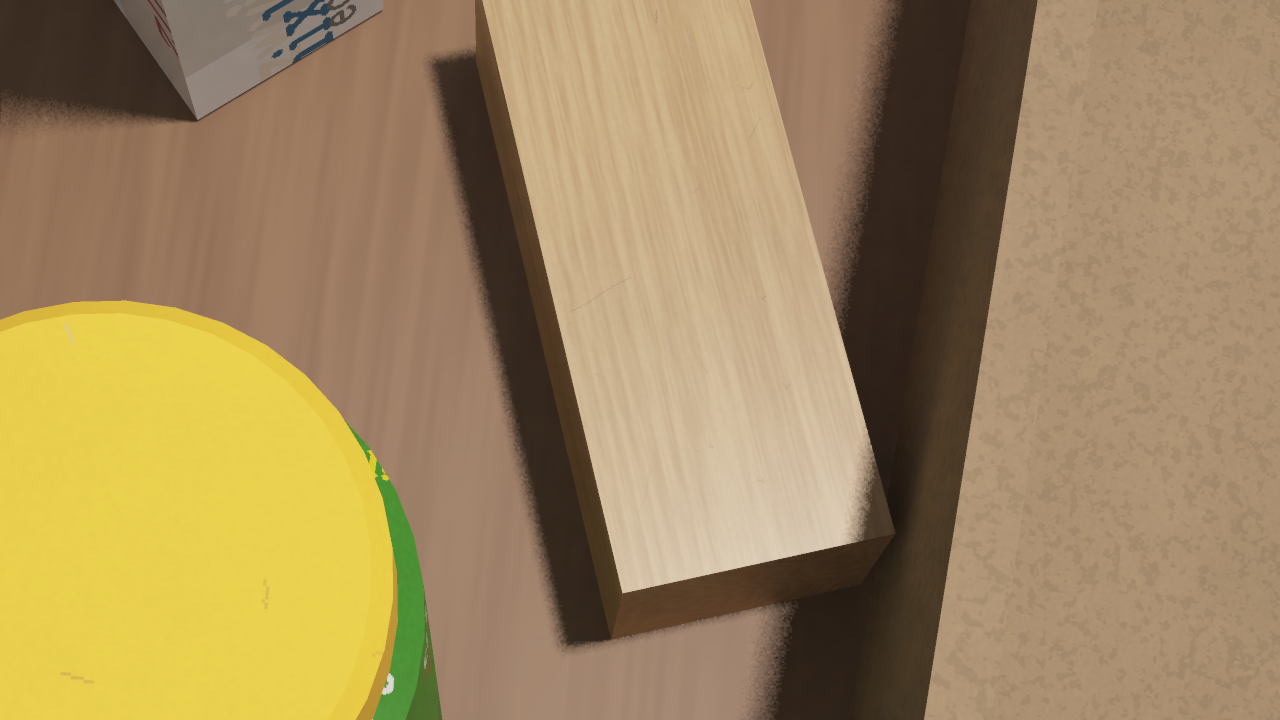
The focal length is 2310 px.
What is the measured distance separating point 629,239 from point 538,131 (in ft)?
0.071

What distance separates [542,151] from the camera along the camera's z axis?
0.341 metres

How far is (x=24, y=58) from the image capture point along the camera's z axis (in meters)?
0.377

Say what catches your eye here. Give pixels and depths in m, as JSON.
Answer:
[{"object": "block", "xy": [680, 307], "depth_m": 0.335}]

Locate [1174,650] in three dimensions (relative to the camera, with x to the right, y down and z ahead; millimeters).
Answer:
(82, 45, 355)

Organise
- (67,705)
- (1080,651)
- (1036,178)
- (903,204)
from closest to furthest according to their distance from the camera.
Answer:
(67,705)
(1036,178)
(1080,651)
(903,204)

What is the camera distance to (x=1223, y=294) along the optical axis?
37.4cm

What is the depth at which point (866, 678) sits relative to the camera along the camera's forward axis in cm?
34.2

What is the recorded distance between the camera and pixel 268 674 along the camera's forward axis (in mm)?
216

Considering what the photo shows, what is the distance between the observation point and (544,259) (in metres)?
0.336

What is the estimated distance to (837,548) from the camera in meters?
0.327

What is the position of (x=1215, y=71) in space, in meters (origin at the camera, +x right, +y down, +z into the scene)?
(0.096, -0.048, 0.386)

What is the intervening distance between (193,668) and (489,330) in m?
0.157

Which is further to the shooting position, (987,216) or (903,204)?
(903,204)

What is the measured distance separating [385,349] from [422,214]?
0.024 metres

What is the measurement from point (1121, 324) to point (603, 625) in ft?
0.317

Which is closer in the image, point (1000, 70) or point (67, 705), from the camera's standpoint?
point (67, 705)

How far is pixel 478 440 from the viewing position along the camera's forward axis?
0.362m
